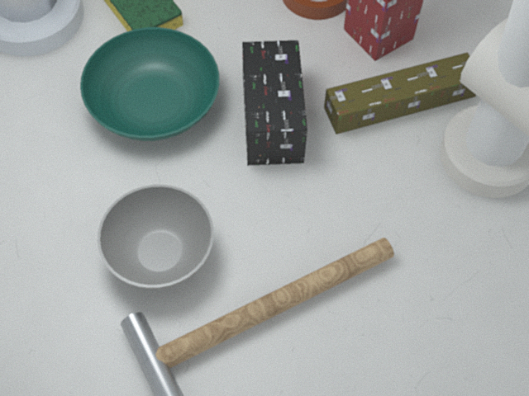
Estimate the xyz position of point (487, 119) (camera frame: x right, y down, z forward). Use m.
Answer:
(0.244, -0.087, 0.901)

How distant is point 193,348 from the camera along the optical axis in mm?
854

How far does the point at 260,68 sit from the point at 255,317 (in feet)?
0.98

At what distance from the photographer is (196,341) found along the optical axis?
2.806 feet

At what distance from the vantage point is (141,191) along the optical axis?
36.35 inches

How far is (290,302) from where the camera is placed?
2.897 ft

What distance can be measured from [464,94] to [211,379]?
47.6 centimetres

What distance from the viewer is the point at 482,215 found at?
0.96 m

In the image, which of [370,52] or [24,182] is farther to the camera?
[370,52]

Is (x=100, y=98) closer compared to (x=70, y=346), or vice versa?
(x=70, y=346)

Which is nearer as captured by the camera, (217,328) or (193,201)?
(217,328)

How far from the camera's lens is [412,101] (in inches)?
39.67

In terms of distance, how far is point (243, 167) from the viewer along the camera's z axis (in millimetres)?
991

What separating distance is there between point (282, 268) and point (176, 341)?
5.88 inches

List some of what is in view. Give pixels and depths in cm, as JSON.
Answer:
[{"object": "bowl", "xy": [155, 237], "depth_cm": 93.9}, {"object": "box", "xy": [397, 94], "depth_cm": 99.9}]

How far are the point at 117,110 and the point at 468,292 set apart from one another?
0.47 metres

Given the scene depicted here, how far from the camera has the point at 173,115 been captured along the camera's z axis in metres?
1.02

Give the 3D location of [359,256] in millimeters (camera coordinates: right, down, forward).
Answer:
(104, 64, 906)
